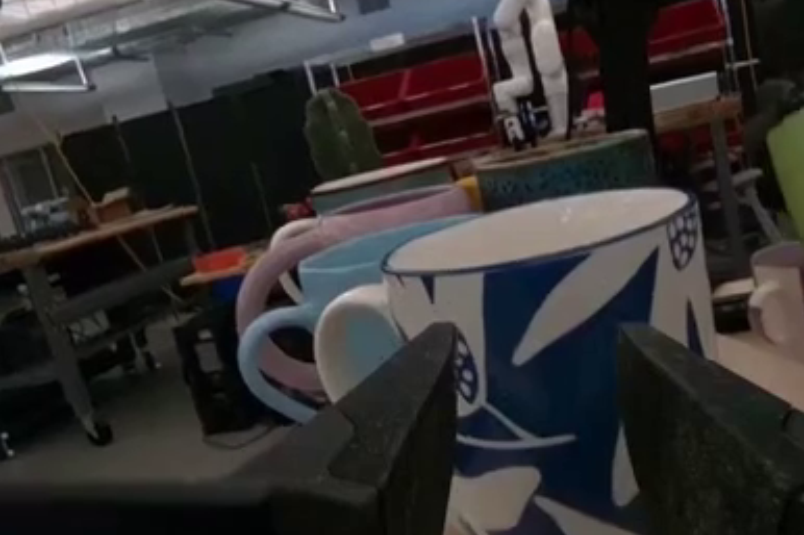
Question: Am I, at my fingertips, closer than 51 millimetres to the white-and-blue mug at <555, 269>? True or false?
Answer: true

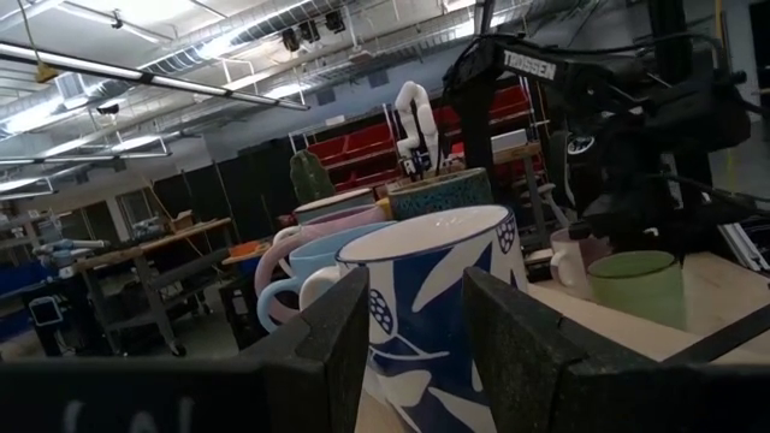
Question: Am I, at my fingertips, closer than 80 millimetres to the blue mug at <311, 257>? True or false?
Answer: false

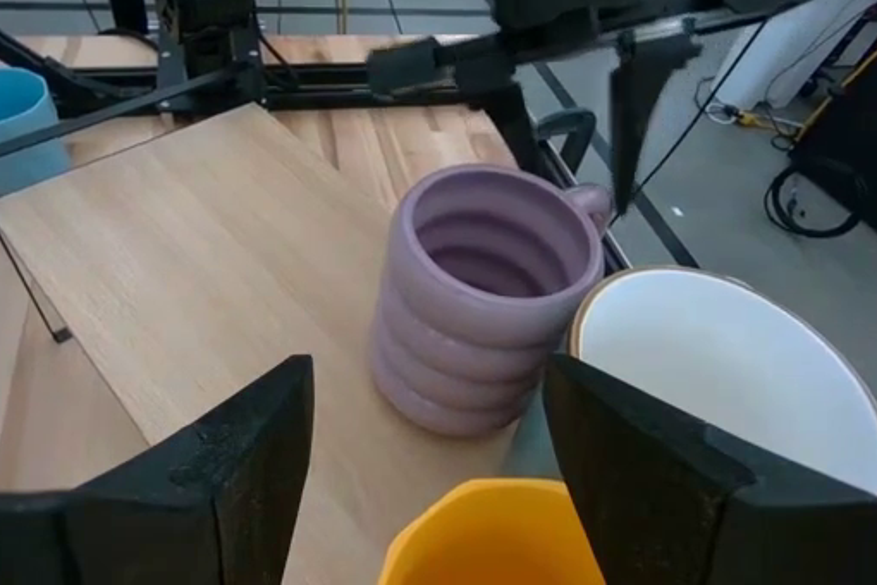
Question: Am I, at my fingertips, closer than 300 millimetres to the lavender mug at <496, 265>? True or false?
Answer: true

